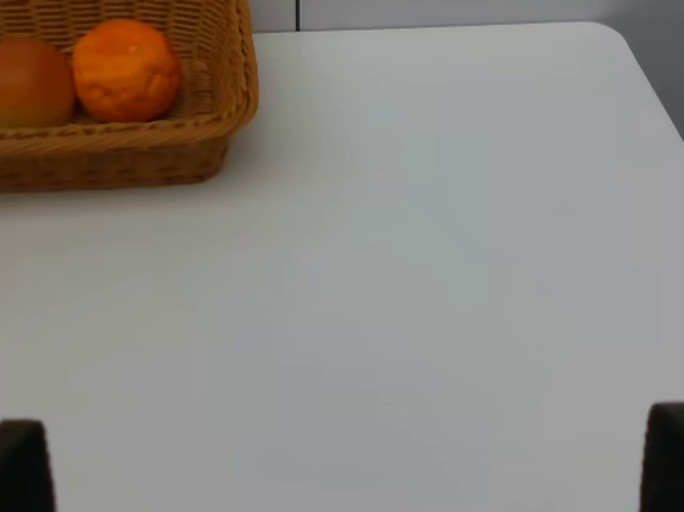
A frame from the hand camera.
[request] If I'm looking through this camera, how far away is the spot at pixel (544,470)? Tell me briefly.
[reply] The camera is separated from the spot at pixel (544,470) by 39.8 centimeters.
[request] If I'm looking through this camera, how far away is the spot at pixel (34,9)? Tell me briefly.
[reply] The camera is separated from the spot at pixel (34,9) by 57.6 centimeters.
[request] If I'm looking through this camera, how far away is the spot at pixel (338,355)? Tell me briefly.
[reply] The camera is separated from the spot at pixel (338,355) by 44.1 centimeters.
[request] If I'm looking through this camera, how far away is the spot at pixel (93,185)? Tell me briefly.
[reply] The camera is separated from the spot at pixel (93,185) by 51.7 centimeters.
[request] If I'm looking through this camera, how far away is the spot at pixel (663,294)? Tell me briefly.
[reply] The camera is separated from the spot at pixel (663,294) by 47.3 centimeters.
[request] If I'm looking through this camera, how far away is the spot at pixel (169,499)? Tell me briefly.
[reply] The camera is separated from the spot at pixel (169,499) by 38.4 centimeters.
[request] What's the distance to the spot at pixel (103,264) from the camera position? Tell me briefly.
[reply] The range from the camera to the spot at pixel (103,264) is 48.2 centimeters.
